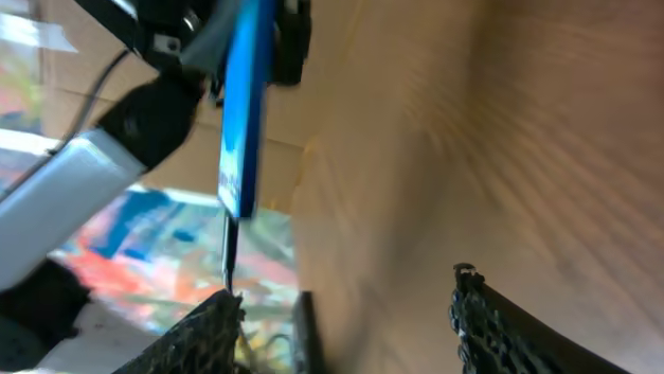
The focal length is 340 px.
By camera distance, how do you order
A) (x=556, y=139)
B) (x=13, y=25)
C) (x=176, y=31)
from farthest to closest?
(x=13, y=25) > (x=556, y=139) > (x=176, y=31)

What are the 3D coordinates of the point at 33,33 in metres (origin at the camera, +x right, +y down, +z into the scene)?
(-0.586, -0.301, 0.667)

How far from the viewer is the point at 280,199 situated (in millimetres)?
988

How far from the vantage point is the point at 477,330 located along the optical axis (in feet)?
0.268

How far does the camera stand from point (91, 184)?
0.278 metres

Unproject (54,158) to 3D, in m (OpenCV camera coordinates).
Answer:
(-0.221, -0.023, 0.271)

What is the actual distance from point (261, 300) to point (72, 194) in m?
0.991

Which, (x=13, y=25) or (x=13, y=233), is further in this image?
(x=13, y=25)

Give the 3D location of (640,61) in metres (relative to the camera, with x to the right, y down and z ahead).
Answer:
(0.180, -0.073, 0.199)

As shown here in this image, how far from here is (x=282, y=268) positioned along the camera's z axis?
1.125 m

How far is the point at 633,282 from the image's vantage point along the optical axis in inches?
7.11

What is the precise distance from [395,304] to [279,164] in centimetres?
62.0

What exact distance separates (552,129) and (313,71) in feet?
2.113

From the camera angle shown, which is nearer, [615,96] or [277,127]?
[615,96]

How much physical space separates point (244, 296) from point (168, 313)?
10.30 inches

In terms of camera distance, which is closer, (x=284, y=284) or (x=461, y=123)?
(x=461, y=123)

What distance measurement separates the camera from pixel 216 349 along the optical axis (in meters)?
0.086

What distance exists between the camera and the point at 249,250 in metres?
1.066

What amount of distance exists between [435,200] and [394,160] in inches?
4.47

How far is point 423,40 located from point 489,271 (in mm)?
313

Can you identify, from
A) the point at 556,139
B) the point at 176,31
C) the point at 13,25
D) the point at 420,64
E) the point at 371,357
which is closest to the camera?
the point at 176,31

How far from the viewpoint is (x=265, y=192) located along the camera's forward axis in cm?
96.9

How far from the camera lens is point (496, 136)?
294 millimetres
